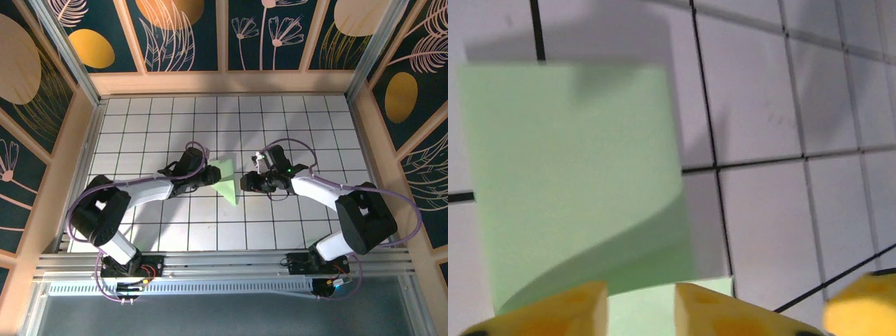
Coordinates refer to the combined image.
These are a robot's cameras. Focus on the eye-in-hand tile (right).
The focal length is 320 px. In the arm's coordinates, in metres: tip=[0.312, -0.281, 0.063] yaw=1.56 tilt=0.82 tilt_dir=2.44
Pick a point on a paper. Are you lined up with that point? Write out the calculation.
Paper: pixel (572, 171)
Going straight down, the gripper lands at: (567, 274)
Gap right in the picture ~ 0.001 m
Gap up in the picture ~ 0.045 m
Picture right, in the arm's axes = (cos(yaw), sin(yaw)) = (cos(1.56), sin(1.56)) = (0.011, 1.000)
Picture up, in the arm's axes = (-sin(yaw), cos(yaw)) = (-1.000, 0.011)
Move = gap right * picture right + gap up * picture up = 0.001 * (0.011, 1.000) + 0.045 * (-1.000, 0.011) = (-0.045, 0.001) m
Target = tip + move = (0.312, -0.281) + (-0.045, 0.001) = (0.267, -0.280) m
Distance to move = sqrt((-0.045)**2 + 0.001**2) = 0.045 m
Lined up (within 0.02 m)? 0.045 >= 0.02, so no
